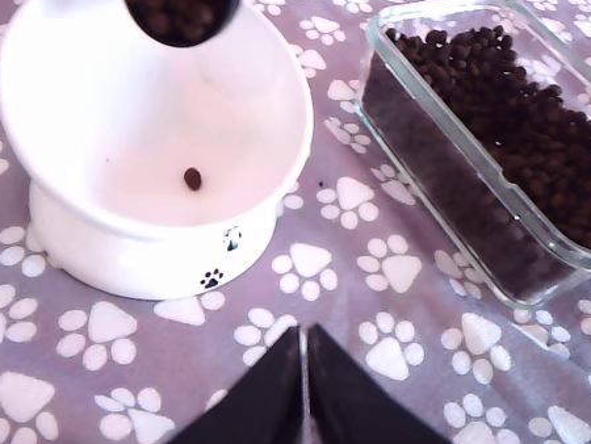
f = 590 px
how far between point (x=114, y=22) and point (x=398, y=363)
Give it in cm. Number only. 20.1
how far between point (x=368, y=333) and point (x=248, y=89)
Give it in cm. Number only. 12.8
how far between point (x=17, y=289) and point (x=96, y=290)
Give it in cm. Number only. 3.2
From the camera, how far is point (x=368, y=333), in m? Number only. 0.281
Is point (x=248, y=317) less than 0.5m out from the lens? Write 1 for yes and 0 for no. 1
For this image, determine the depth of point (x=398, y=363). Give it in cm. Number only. 27.5
